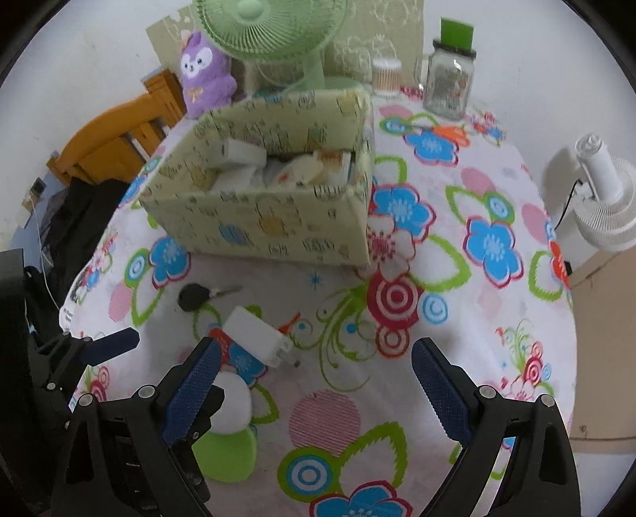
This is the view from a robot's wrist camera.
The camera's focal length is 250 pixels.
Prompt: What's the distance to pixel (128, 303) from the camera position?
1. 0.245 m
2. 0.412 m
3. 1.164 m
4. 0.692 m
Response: 1

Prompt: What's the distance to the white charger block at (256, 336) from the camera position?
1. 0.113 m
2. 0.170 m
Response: 2

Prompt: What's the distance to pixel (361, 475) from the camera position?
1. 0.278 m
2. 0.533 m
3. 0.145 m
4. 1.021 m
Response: 3

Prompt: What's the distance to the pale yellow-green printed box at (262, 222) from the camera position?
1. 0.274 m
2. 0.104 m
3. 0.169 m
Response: 3

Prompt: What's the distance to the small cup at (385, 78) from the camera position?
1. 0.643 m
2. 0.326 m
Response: 2

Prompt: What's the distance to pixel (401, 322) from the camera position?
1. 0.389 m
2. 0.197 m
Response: 2

